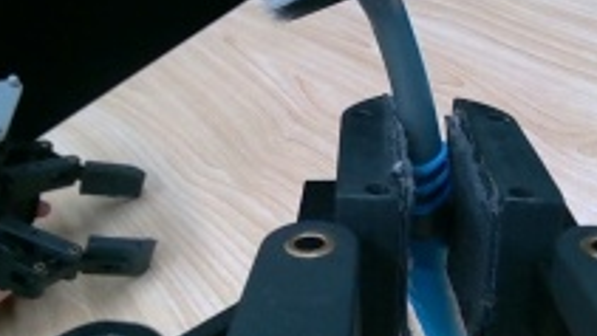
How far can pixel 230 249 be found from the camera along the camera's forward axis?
384mm

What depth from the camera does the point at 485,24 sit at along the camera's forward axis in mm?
447

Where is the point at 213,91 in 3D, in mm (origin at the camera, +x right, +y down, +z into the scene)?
(-68, -63, 514)

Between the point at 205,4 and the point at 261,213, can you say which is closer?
the point at 261,213

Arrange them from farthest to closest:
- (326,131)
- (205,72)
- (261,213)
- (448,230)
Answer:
(205,72), (326,131), (261,213), (448,230)

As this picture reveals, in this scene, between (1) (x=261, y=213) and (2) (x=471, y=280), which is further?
(1) (x=261, y=213)

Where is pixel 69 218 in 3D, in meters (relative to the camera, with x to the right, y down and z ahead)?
(-0.161, 0.035, 0.462)

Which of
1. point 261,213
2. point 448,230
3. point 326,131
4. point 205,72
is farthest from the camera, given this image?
point 205,72

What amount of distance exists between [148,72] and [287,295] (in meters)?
0.535

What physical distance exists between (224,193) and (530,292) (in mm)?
354

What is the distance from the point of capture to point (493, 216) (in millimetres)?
75

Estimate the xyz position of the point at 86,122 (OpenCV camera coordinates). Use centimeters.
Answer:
(-17.9, -4.0, 55.0)

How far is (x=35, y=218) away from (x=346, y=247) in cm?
40.2

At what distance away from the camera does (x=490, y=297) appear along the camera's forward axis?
7.9cm

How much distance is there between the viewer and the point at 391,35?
0.082 m

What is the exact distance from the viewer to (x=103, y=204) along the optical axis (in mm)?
459

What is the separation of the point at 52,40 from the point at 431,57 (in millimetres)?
665

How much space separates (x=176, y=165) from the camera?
46.3 centimetres

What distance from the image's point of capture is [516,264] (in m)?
0.077

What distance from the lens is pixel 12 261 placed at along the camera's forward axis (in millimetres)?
345

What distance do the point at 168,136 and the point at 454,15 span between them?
0.797ft

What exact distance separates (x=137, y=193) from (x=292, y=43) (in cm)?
17.9
